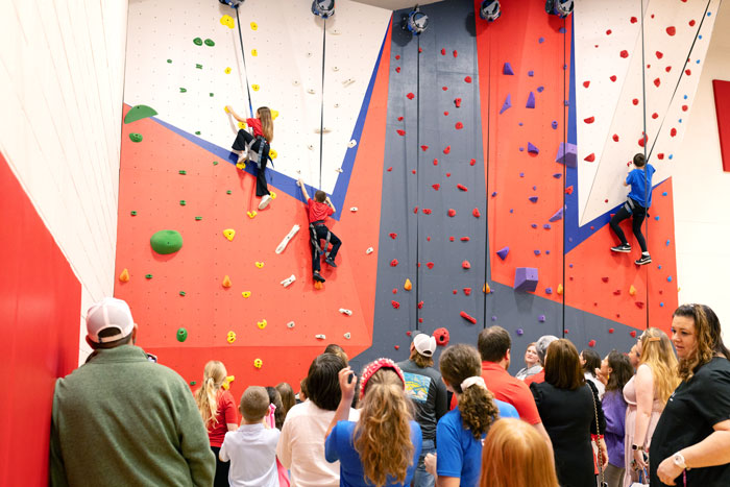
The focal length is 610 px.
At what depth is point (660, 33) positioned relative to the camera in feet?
26.8

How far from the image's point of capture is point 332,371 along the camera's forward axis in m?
2.57

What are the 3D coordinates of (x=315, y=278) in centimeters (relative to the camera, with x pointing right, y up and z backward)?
(-55, -39, -677)

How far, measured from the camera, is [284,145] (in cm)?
696

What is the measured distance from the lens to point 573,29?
322 inches

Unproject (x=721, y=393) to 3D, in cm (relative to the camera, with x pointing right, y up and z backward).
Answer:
(132, -56, -227)

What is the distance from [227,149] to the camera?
6.58m

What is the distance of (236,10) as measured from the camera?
684 centimetres

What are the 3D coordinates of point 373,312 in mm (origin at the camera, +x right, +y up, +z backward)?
(103, -800, -7078)

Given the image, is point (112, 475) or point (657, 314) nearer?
point (112, 475)

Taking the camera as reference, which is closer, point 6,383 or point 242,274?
point 6,383

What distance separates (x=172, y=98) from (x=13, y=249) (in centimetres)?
569

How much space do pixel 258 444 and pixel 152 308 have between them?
10.8 feet

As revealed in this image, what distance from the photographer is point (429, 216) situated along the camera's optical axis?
24.6 ft

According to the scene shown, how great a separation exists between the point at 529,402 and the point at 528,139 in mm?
5716

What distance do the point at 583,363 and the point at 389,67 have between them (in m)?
4.62

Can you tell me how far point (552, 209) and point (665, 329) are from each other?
217 centimetres

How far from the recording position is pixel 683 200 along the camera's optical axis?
29.9 ft

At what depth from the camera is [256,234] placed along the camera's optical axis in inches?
260

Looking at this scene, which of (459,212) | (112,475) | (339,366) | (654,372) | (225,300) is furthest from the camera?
(459,212)

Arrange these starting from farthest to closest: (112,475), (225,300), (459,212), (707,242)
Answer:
(707,242) > (459,212) > (225,300) > (112,475)

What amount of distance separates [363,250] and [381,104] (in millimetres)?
1841

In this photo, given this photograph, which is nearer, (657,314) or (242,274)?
(242,274)
